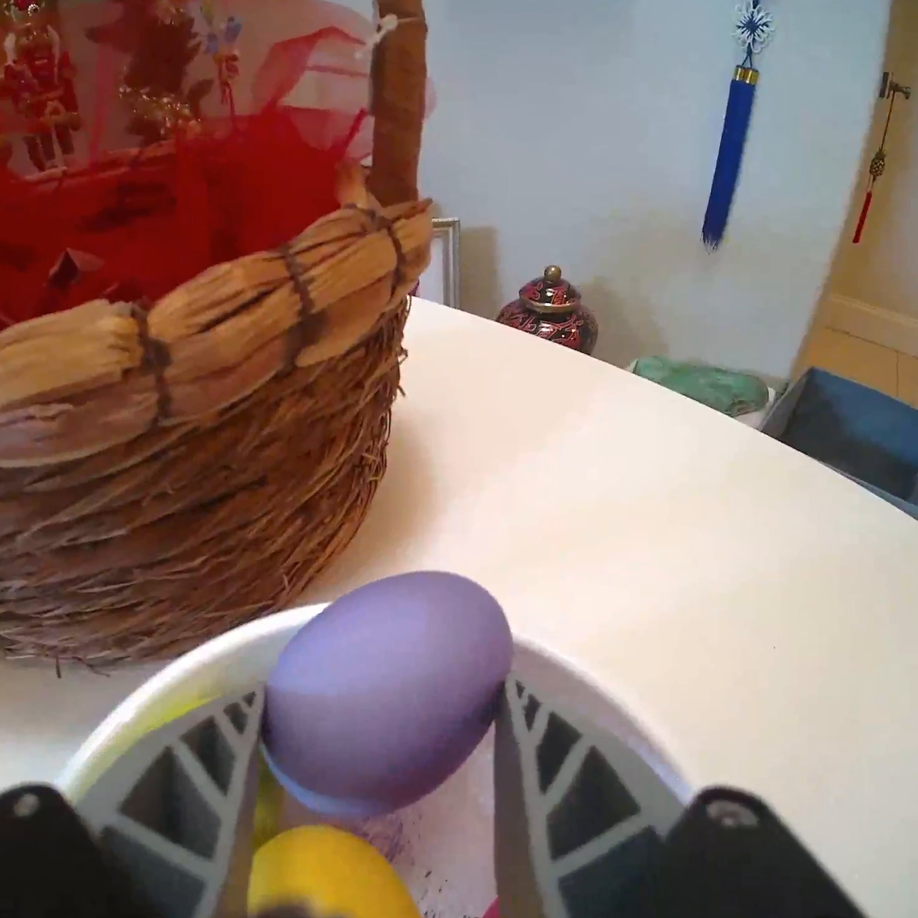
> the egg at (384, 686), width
5.3 cm
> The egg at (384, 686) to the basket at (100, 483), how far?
8.5 cm
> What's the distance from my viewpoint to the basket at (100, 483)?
14.3 cm
